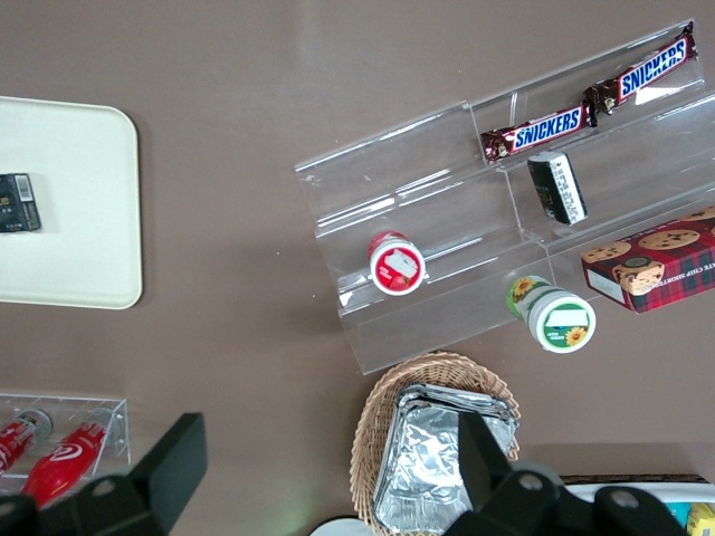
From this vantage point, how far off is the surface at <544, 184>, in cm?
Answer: around 46.3 cm
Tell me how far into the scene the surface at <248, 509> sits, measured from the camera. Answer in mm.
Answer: around 684 mm
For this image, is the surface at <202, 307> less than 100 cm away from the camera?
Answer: yes
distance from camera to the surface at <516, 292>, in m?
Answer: around 0.432 m
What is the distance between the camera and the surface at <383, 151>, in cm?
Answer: around 55.6 cm
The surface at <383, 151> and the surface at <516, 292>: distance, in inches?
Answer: around 9.6 in
